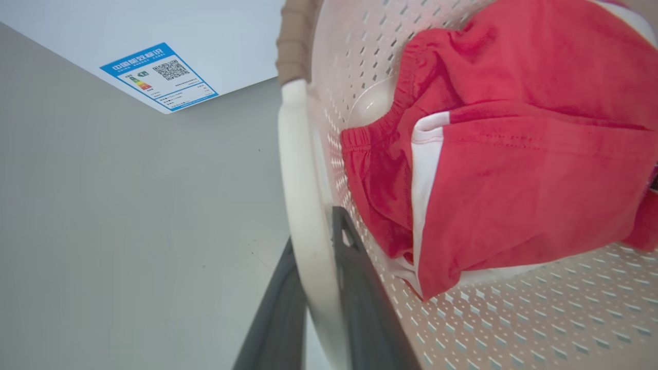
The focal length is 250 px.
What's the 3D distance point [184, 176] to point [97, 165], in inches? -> 5.6 in.
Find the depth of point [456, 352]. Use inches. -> 6.4 in.
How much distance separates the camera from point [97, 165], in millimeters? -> 359 mm.
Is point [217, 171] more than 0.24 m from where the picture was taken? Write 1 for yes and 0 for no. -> 1
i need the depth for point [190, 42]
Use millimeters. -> 220 mm.
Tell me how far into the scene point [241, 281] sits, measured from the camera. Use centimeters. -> 32.7 cm.
